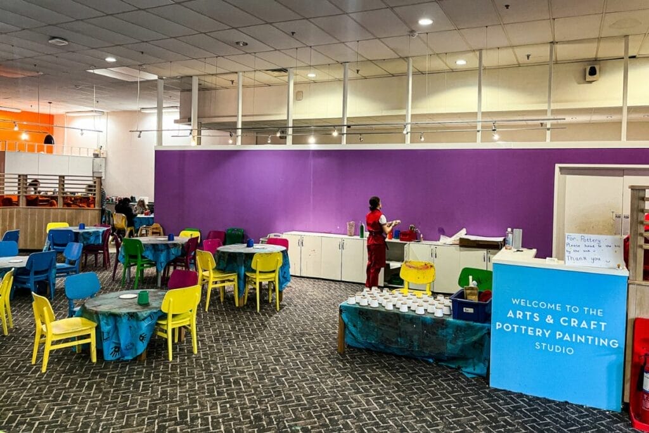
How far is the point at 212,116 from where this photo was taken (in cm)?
1330

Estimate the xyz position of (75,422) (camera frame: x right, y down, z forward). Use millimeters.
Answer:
(-2078, 1721, 3938)

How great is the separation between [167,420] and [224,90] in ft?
34.8

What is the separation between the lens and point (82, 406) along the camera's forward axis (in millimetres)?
4223

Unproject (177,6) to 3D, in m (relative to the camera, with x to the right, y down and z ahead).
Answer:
(-2.22, -3.18, 7.12)

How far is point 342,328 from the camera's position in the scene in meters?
5.63

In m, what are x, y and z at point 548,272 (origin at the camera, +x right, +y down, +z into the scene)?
(2.13, 0.53, 4.48)

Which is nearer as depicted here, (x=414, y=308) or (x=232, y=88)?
(x=414, y=308)

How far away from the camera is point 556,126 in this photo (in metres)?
11.7

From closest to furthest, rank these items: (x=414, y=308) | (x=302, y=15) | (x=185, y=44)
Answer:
(x=414, y=308) < (x=302, y=15) < (x=185, y=44)

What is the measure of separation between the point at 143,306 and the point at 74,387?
1046 millimetres

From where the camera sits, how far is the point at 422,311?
17.0 ft

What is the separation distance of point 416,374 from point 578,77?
7.33 m

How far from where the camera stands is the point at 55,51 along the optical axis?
9.98 m

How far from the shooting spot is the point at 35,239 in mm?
13023

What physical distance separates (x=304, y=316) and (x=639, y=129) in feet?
31.6

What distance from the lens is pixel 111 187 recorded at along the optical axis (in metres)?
19.4

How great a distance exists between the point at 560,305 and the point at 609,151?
4863 millimetres

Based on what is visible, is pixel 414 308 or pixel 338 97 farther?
pixel 338 97

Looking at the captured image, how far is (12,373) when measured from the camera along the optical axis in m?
4.91

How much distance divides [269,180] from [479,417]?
25.7 ft

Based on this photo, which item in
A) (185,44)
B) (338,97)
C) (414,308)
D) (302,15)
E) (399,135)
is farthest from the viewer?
(399,135)

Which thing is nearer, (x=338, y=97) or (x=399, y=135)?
(x=338, y=97)
